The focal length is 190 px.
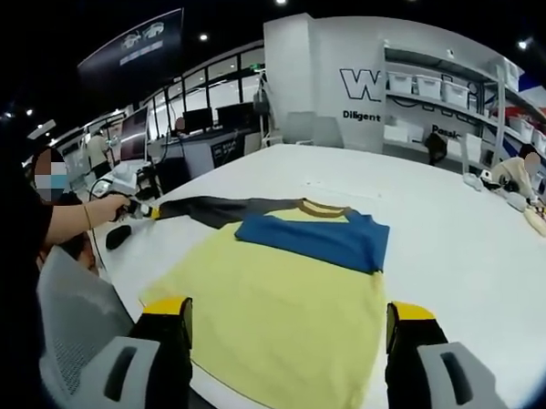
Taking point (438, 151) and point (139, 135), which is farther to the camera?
point (438, 151)

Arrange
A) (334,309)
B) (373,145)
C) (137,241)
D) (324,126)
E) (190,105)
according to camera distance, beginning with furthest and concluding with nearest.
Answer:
1. (190,105)
2. (373,145)
3. (324,126)
4. (137,241)
5. (334,309)

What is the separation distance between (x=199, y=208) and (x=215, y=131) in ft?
8.053

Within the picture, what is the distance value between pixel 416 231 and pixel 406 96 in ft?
6.051

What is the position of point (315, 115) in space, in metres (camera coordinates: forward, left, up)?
(2.007, -0.477, 1.035)

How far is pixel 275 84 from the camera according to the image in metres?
2.302

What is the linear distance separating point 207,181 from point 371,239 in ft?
2.036

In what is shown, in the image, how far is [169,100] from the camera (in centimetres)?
442.2

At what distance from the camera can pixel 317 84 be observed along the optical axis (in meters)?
2.256

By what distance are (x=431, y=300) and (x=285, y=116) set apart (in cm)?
259.5

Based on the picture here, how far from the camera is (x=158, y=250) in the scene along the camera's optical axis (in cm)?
37.0

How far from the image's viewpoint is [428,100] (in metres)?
1.236

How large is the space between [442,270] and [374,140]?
2.510 meters

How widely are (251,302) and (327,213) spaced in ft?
0.891

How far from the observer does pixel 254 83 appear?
10.493 feet

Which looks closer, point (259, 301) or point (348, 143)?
point (259, 301)

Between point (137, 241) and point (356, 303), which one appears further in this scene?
point (137, 241)

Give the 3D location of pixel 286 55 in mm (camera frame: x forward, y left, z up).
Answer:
(2058, -146, 2072)

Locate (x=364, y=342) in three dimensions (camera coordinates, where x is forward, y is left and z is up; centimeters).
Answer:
(17.1, -11.0, -16.9)

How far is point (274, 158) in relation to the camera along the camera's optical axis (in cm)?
92.9

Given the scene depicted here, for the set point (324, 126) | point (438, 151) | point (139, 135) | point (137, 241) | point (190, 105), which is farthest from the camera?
point (190, 105)

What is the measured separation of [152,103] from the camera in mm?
4774

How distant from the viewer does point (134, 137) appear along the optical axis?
607mm
